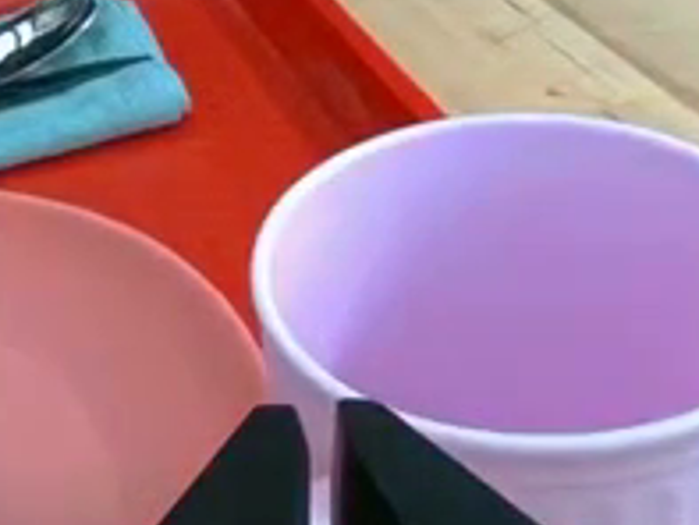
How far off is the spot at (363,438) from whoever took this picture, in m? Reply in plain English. By my estimate, the spot at (363,438) is 0.094 metres from the camera.
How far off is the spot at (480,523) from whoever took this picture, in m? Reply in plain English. By my estimate, the spot at (480,523) is 0.078 metres from the camera.
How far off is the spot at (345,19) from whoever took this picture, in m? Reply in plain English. By my estimate, the spot at (345,19) is 0.410 metres from the camera.
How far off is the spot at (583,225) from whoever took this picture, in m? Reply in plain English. By my estimate, the spot at (583,225) is 0.205 metres from the camera.
